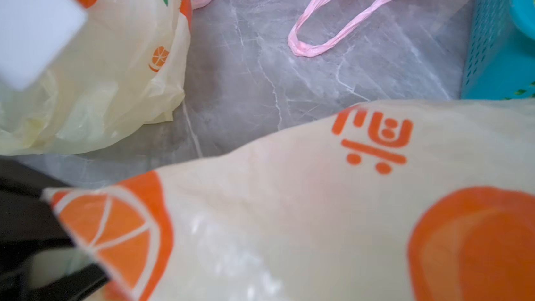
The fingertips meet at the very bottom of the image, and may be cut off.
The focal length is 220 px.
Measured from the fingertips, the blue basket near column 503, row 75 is 25.8 centimetres away.
